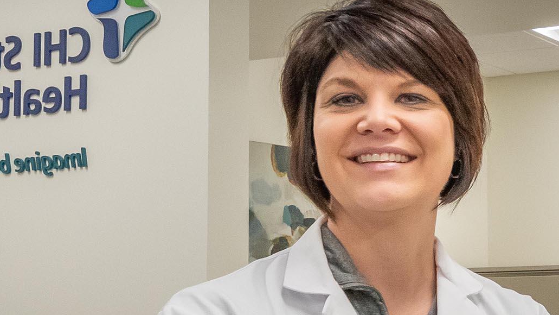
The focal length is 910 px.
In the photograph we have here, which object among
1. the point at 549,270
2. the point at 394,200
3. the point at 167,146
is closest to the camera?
the point at 394,200

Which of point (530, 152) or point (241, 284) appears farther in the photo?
point (530, 152)

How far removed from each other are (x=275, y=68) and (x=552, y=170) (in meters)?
2.89

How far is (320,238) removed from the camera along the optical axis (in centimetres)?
161

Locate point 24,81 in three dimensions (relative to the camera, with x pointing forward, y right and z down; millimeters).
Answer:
(3811, -1063, -314)

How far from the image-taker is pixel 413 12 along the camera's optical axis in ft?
4.66

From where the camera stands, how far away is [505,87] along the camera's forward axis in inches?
335

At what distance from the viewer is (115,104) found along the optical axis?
361 cm

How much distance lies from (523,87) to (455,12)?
10.5ft

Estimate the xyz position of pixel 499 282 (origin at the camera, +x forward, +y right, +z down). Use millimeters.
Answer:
(7724, 1872, 1062)

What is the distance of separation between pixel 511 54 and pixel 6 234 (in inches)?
193

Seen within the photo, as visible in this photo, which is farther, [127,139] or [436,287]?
[127,139]

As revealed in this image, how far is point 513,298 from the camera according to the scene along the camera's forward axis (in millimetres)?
1689

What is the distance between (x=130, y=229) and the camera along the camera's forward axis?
11.6 feet

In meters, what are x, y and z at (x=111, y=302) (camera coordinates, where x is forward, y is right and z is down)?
(3.57, -0.66, 0.57)

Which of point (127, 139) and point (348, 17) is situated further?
point (127, 139)

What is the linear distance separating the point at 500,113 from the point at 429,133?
737 centimetres

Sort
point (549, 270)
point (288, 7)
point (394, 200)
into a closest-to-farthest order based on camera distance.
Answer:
1. point (394, 200)
2. point (288, 7)
3. point (549, 270)

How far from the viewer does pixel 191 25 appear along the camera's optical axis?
3.50 m

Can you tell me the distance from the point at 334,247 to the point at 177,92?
6.67ft

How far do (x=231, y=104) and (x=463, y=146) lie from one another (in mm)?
2164

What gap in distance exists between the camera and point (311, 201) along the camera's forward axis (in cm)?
172

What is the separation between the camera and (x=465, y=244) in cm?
844
